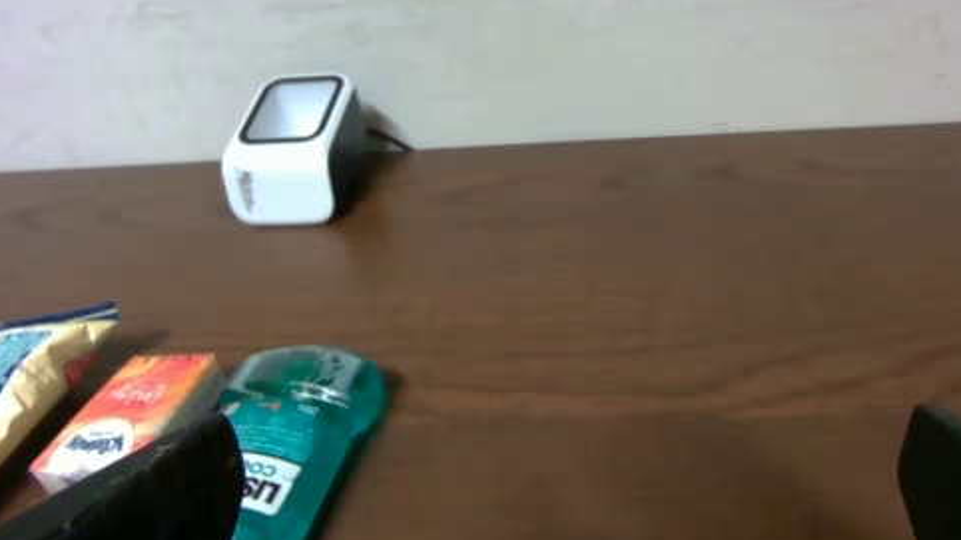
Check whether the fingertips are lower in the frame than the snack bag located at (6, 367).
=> yes
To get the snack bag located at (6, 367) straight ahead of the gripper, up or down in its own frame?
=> down
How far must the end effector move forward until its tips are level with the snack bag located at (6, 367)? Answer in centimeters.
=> 19.1 cm
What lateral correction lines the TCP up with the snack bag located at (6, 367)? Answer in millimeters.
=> left: 279 mm
